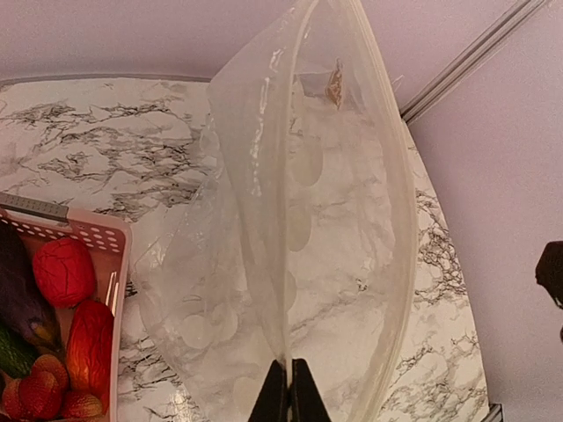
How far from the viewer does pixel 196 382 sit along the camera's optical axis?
10.84 inches

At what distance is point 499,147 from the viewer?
481mm

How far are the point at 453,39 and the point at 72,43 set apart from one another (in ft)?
2.228

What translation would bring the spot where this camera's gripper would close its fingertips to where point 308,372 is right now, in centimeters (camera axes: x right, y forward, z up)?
(0.5, -1.1, 0.6)

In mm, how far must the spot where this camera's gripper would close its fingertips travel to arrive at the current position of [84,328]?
223

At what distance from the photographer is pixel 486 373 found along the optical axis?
1.574 feet

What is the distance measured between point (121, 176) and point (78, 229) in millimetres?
120

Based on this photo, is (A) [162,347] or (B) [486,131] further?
(B) [486,131]

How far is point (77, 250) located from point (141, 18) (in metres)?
0.327

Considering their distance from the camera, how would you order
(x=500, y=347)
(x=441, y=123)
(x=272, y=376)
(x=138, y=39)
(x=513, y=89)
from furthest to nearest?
(x=441, y=123), (x=500, y=347), (x=513, y=89), (x=138, y=39), (x=272, y=376)

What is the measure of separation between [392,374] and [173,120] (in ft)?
1.589

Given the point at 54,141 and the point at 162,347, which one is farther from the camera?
the point at 54,141

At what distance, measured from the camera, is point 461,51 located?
0.493 meters

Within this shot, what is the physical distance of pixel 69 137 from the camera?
0.313 metres

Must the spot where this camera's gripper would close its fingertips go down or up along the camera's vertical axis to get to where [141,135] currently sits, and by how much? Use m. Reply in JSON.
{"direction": "up", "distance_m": 0.163}

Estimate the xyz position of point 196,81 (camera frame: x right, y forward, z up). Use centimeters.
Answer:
(-14.9, 43.9, 22.3)

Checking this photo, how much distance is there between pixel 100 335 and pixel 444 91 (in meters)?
0.753

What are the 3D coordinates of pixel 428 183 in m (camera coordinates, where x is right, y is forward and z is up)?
(0.308, 0.594, 0.073)

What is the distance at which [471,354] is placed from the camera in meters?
0.462

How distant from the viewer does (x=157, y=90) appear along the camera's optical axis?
0.397 m

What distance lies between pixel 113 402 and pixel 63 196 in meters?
0.242

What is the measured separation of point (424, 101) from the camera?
61.8 centimetres

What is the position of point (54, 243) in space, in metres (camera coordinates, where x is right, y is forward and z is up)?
(-0.210, 0.212, -0.025)

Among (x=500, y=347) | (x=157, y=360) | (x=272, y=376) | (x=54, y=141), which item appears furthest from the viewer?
(x=500, y=347)

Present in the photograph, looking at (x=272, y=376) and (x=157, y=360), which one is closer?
(x=272, y=376)

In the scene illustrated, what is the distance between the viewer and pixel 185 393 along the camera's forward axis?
0.265m

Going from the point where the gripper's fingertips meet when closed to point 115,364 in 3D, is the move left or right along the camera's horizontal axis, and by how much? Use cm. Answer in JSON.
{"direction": "left", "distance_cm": 13.4}
